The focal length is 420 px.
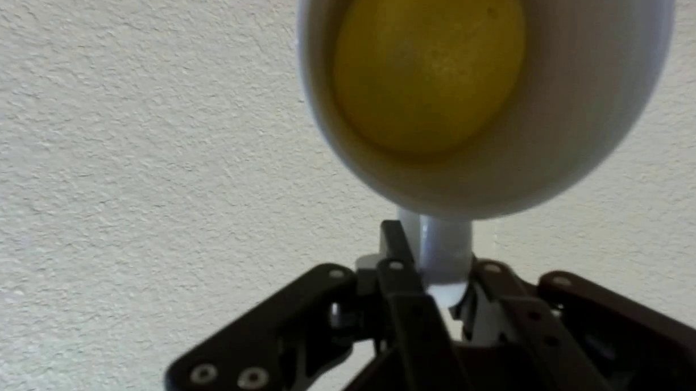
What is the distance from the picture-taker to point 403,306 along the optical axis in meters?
0.099

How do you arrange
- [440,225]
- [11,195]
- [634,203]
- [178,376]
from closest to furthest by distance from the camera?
[178,376] → [440,225] → [11,195] → [634,203]

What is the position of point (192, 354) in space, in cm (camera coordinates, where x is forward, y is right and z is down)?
(8.7, -3.3, 3.3)

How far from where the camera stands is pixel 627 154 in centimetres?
41.6

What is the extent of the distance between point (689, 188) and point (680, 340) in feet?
1.437

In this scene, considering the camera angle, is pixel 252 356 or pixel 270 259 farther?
pixel 270 259

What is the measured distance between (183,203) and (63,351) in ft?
0.519

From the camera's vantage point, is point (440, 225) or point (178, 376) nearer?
point (178, 376)

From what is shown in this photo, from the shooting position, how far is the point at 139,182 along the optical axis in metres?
0.363

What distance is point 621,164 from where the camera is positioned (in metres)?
0.419

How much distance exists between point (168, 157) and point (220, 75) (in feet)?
0.279

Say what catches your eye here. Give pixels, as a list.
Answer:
- white cup (588, 119)

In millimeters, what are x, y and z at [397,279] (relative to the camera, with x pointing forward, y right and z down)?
(119, 14, 24)

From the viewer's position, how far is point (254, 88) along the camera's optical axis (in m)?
0.378

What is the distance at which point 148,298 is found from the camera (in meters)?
0.364

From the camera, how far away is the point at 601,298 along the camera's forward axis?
113 mm

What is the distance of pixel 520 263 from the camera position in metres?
0.416

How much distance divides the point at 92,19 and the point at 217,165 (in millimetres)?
147
